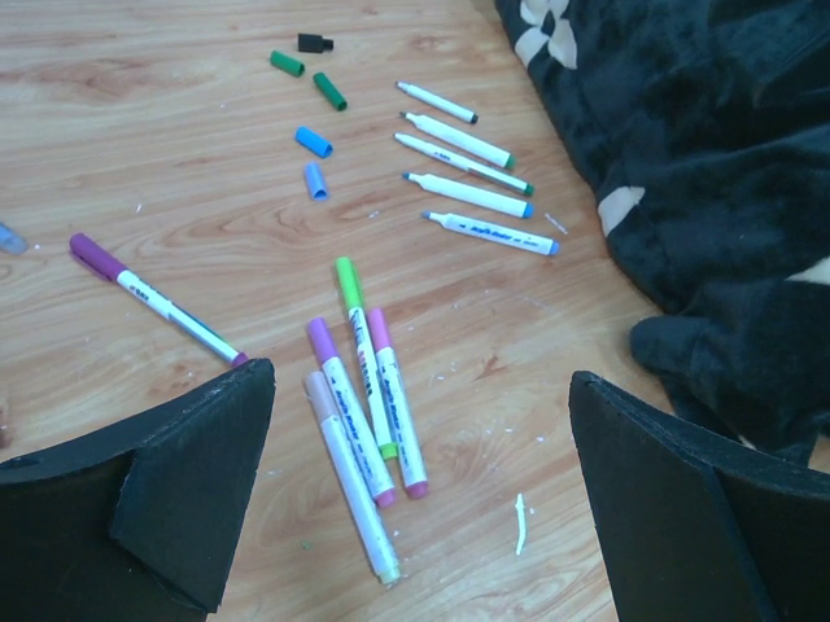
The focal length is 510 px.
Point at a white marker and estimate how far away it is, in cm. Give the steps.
Pixel: (483, 230)
Opposite edges: (422, 214), (557, 249)
Span in the image = sqrt((557 - 422)**2 + (249 - 214)**2) = 139 px
Actual span ~ 11.1 cm
Depth = focal length * actual span / span in the image = 510 * 11.1 / 139 = 40.7 cm
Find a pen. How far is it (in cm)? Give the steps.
Pixel: (422, 122)
Opposite edges: (400, 112), (514, 163)
Span in the image = sqrt((514 - 400)**2 + (163 - 112)**2) = 125 px
Actual span ~ 11.2 cm
Depth = focal length * actual span / span in the image = 510 * 11.2 / 125 = 45.7 cm
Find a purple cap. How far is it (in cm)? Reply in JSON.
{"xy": [320, 340], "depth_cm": 31.7}
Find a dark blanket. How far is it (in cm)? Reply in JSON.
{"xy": [687, 106], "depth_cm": 36.1}
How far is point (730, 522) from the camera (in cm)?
7.1
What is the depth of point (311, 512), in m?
0.273
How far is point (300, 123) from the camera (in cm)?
42.9
